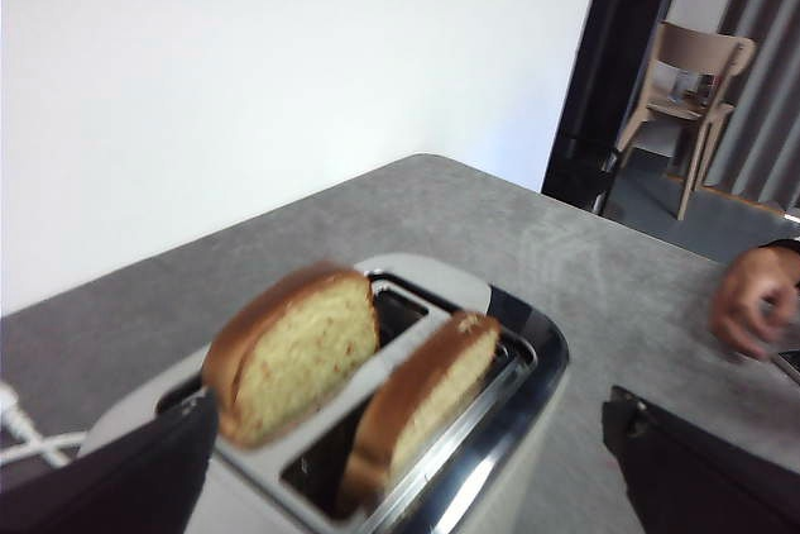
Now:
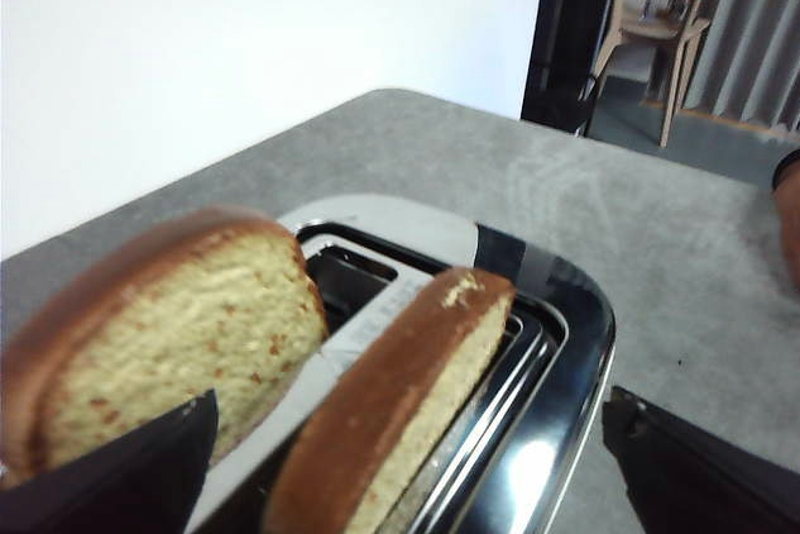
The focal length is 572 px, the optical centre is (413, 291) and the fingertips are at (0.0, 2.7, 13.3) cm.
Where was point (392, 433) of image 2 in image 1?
[426, 389]
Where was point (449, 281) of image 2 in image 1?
[461, 318]
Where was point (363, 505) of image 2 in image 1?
[408, 425]
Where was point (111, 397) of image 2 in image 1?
[269, 364]
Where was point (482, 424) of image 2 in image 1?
[473, 408]
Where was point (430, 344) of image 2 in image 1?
[449, 350]
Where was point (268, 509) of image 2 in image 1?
[359, 428]
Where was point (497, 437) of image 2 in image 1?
[480, 418]
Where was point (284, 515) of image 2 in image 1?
[370, 427]
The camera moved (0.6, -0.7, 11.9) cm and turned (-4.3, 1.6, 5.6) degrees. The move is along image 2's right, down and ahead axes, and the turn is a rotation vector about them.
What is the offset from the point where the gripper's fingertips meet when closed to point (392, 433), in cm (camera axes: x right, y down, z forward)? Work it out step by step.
Match in image 1: (426, 389)
Lens distortion: small
With the camera's turn undone = (426, 389) rotated by (4.3, -1.6, -5.6) degrees = (417, 344)
Parallax in y = 344 − 433 = -89 px
Pixels from centre = 344 − 291 = 53 px
Depth = (focal length × move down − pixels from centre × move ahead) ÷ parallax = (572 × (-0.7) − 53 × 11.9) ÷ (-89) = (-400.4 − 630.7) ÷ (-89) = -1031.1 ÷ (-89) = 11.6 cm
Right of the camera = (x − centre x) × depth ÷ focal length = (392 − 413) × 11.6 ÷ 572 = -0.4 cm
Down from the camera = (y − centre y) × depth ÷ focal length = (433 − 291) × 11.6 ÷ 572 = 2.9 cm
Offset = (right, down, depth) − fingertips = (-0.4, 2.9, 11.6) − (0.0, 2.7, 13.3) = (-0.4, 0.2, -1.7) cm
Between the fingers? yes
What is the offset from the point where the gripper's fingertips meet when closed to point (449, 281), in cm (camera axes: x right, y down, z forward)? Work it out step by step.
Match in image 1: (461, 318)
Lens distortion: small
With the camera's turn undone = (461, 318) rotated by (4.3, -1.6, -5.6) degrees = (445, 271)
Parallax in y = 271 − 281 = -10 px
Pixels from centre = 271 − 291 = -20 px
Depth = (focal length × move down − pixels from centre × move ahead) ÷ parallax = (572 × (-0.7) − (-20) × 11.9) ÷ (-10) = (-400.4 − (-238)) ÷ (-10) = -162.4 ÷ (-10) = 16.2 cm
Right of the camera = (x − centre x) × depth ÷ focal length = (449 − 413) × 16.2 ÷ 572 = 1.0 cm
Down from the camera = (y − centre y) × depth ÷ focal length = (281 − 291) × 16.2 ÷ 572 = -0.3 cm
Offset = (right, down, depth) − fingertips = (1.0, -0.3, 16.2) − (0.0, 2.7, 13.3) = (1.0, -3.0, 2.9) cm
Between the fingers? no
